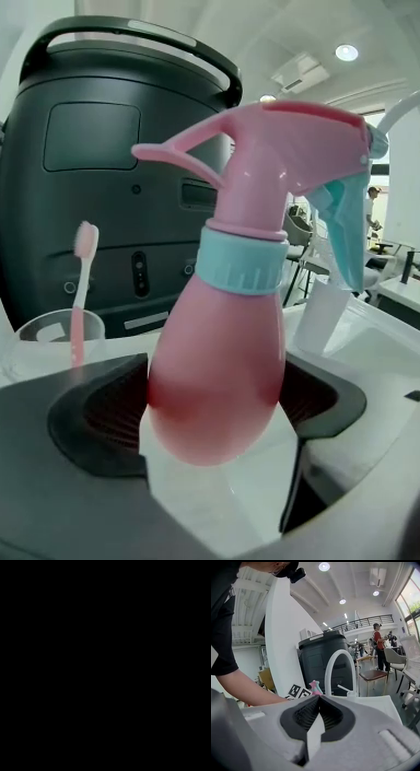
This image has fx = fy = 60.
Verify: the point at <291, 673> has smaller depth from the camera than the point at <364, 672>. Yes or no?
Yes
Is the point at <329, 655> located more distant from the camera compared to the point at <363, 617>? Yes or no?
No
How long would a straight line from the point at <364, 672> to the point at <331, 614> be?
241.6 inches
Tell me which of the point at <304, 659> and the point at <331, 614> is more distant from the lens.
The point at <331, 614>
Depth estimate for the point at <350, 618>, please.
176.6 inches
